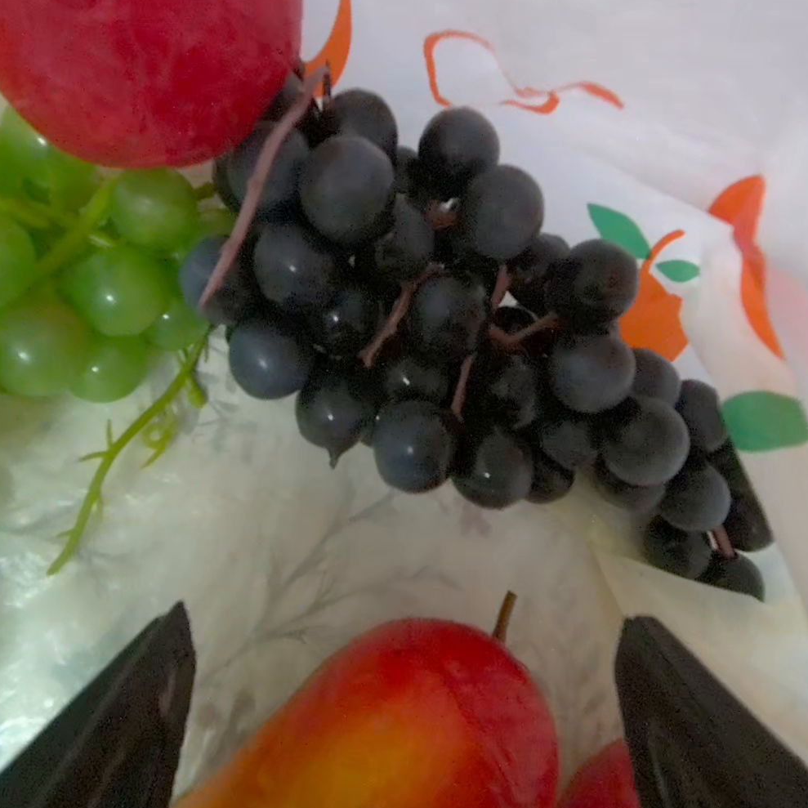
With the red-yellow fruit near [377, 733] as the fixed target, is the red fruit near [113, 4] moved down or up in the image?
Down.
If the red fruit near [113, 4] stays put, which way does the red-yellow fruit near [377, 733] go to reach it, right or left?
Left.
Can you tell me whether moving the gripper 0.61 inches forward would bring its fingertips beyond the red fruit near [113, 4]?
No.
